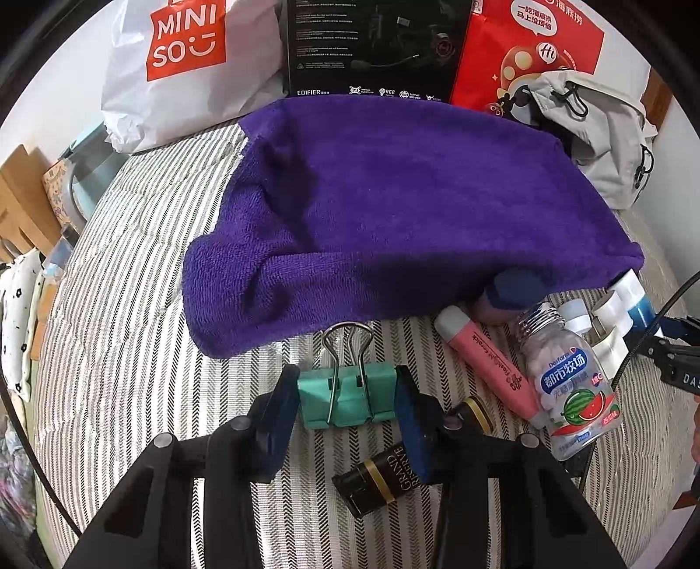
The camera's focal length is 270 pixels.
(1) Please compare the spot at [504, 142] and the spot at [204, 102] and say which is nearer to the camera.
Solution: The spot at [204, 102].
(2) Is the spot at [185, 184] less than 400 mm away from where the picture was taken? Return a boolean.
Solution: True
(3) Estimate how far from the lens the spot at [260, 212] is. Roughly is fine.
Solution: ~123 mm.
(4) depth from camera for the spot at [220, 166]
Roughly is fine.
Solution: ~205 mm.
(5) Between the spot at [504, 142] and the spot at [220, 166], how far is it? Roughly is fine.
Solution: ~306 mm.
